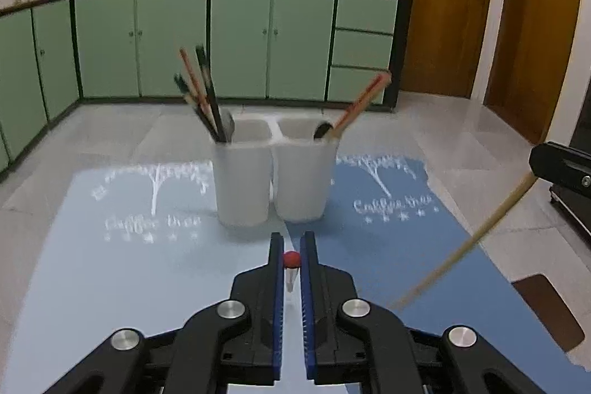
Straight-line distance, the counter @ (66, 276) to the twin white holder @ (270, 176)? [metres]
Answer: 0.278
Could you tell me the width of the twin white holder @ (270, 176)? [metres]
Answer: 0.144
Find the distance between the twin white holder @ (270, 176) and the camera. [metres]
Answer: 0.411
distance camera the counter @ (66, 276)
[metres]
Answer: 0.317
